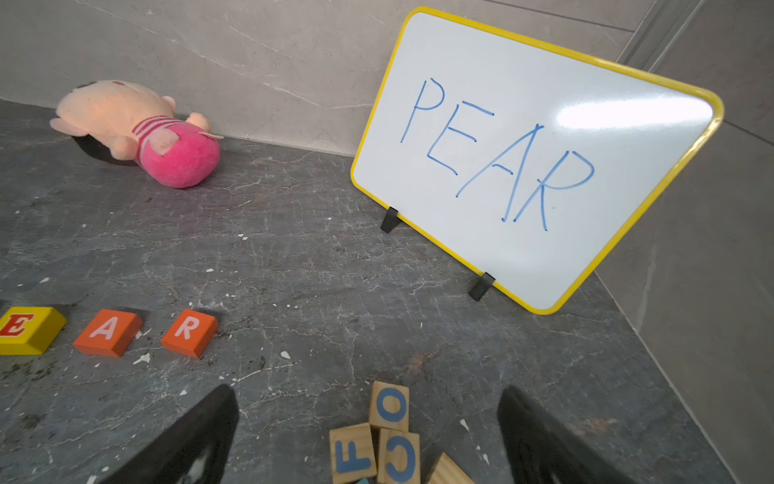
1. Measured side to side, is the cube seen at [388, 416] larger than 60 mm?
no
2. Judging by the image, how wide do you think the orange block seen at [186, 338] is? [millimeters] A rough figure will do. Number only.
33
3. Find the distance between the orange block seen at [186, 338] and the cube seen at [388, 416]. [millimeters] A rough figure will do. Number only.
173
